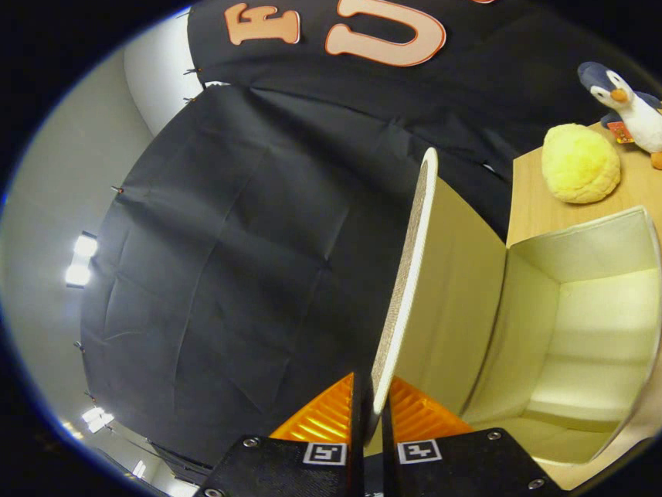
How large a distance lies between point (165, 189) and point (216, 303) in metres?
0.490

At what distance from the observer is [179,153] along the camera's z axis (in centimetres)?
76.5

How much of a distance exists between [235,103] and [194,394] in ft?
4.002

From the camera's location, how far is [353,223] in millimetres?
797

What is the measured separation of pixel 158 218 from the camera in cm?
71.2

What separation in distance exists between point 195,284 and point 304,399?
53.5 cm

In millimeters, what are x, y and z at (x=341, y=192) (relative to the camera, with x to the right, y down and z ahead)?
(31, -208, 808)

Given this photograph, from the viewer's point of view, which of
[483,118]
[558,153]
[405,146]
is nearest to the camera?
[558,153]

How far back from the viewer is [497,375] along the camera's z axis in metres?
0.192

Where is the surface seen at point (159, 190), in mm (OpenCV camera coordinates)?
(-615, -248, 730)

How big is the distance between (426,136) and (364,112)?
0.242 m

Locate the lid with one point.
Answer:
(407,291)

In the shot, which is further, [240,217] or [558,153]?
[240,217]

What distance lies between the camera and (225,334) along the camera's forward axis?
0.680 m

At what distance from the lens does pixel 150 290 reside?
0.665 metres

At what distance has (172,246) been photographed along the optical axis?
70.4cm

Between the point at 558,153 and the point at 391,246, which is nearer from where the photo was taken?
the point at 558,153

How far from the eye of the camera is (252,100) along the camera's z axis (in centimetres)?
81.9
